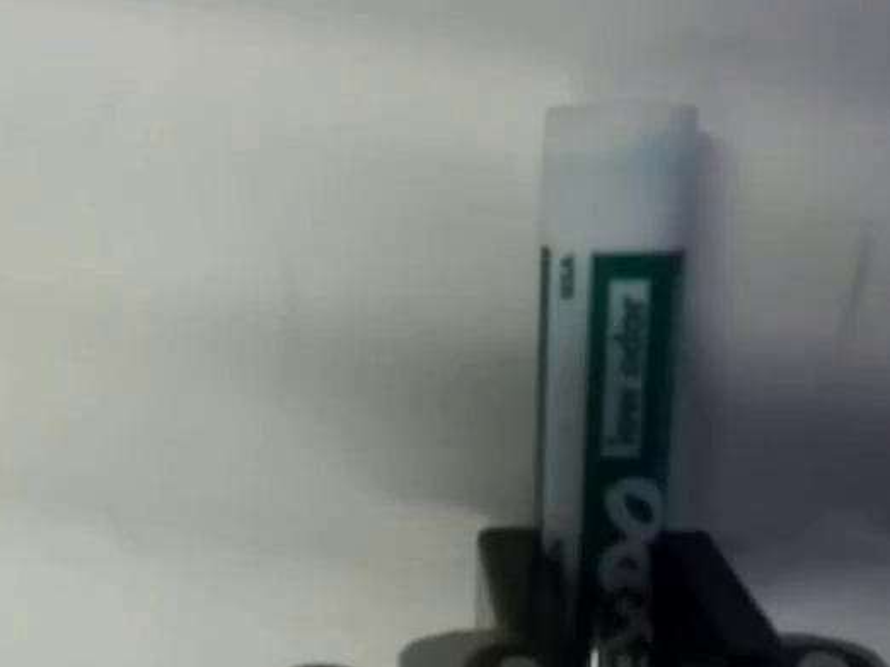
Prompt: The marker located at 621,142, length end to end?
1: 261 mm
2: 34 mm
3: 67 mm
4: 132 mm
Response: 3

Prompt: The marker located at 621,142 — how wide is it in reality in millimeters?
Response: 16 mm

